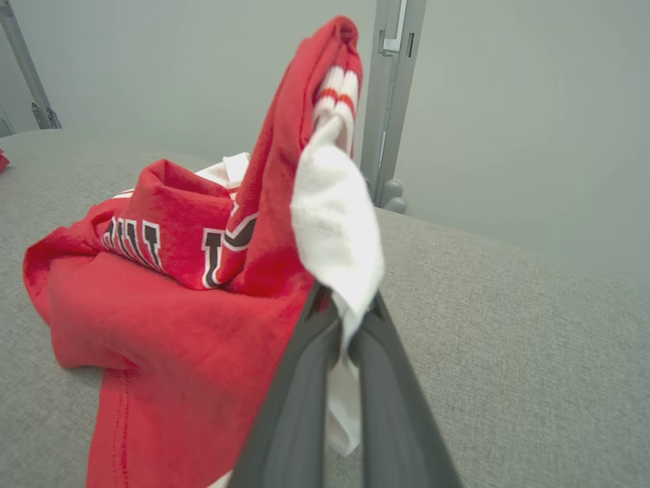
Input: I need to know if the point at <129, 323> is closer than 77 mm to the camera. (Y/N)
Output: N.
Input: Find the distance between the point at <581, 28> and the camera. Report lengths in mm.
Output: Somewhere near 430 mm.
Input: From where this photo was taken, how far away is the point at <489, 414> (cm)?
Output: The depth is 19.2 cm.
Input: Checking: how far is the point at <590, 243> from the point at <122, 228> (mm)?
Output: Around 700 mm.
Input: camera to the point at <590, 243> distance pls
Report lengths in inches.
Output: 22.6 in, roughly.
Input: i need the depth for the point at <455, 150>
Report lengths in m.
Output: Around 0.595 m.
